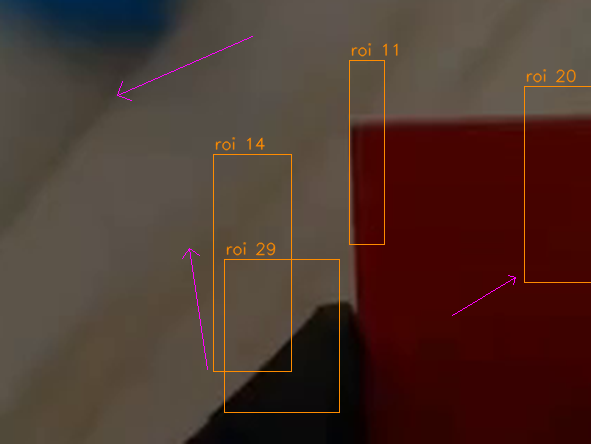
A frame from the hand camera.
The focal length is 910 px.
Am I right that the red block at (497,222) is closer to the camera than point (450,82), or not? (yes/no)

Yes

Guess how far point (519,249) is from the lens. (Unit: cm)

About 9.0 centimetres

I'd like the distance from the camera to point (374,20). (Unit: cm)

About 17.3 centimetres

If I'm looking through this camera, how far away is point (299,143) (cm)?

About 17.5 centimetres

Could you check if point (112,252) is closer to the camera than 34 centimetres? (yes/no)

Yes

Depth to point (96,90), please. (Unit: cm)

About 17.8 centimetres

